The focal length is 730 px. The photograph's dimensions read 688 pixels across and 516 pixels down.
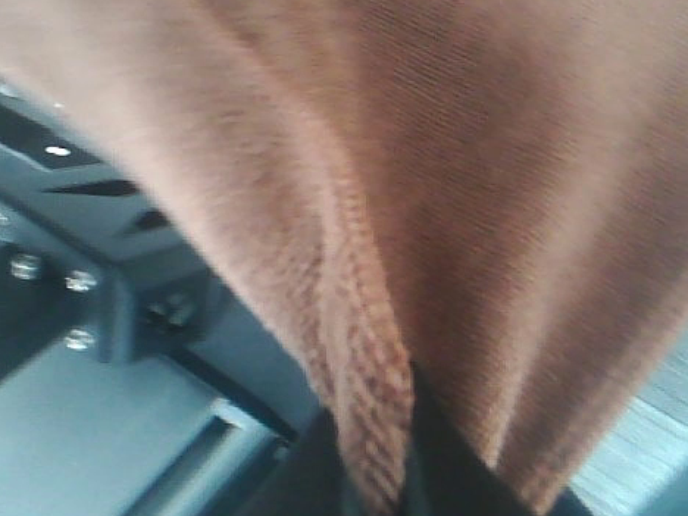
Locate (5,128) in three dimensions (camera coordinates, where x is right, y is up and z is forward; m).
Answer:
(-0.216, 0.083, 0.480)

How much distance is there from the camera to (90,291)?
0.354 meters

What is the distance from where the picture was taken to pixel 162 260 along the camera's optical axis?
14.50 inches

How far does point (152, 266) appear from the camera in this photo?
36.3 centimetres

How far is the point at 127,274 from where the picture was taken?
0.349m

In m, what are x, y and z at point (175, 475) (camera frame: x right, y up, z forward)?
(-0.097, -0.125, 0.436)

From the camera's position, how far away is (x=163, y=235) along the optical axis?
381 mm

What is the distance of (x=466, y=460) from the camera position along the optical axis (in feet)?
0.286

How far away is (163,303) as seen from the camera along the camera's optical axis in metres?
0.375

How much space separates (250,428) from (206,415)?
0.099 feet

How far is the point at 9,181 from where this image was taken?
371 millimetres

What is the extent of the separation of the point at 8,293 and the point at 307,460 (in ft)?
0.968

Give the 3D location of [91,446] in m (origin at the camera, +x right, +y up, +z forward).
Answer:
(-0.140, -0.104, 0.422)

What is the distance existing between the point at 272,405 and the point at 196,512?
7.2cm

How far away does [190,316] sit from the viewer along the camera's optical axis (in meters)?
0.403

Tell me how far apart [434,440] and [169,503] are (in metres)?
0.374
